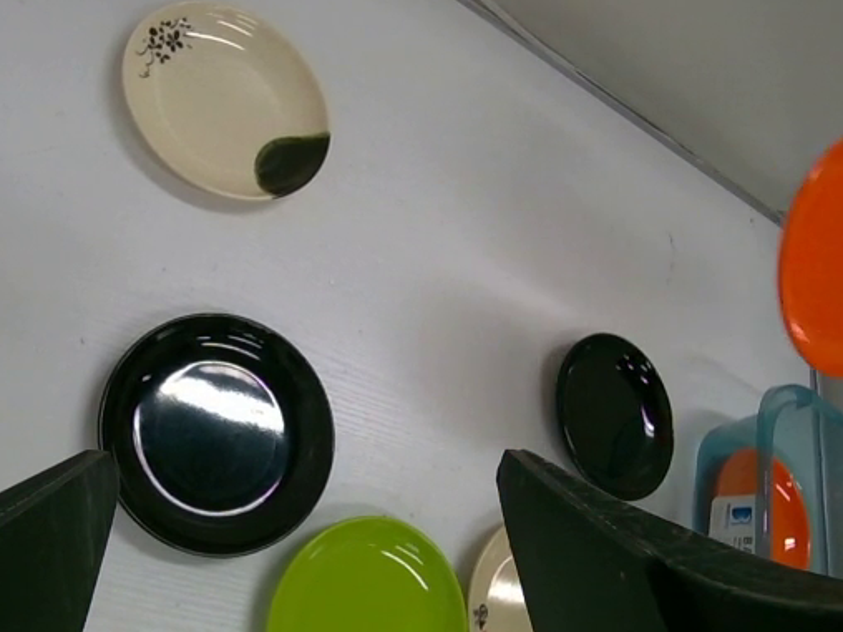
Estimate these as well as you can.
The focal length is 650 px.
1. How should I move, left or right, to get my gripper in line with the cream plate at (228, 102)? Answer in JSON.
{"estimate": "left"}
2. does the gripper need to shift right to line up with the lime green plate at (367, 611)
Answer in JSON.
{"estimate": true}
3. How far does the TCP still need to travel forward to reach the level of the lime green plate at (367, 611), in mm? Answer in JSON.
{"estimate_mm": 76}
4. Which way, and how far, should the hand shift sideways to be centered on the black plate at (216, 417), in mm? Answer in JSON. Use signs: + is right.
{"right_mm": -65}
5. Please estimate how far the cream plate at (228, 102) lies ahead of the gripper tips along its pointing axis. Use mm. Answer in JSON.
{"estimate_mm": 365}
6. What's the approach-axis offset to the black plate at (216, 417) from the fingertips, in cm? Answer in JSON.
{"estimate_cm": 16.3}
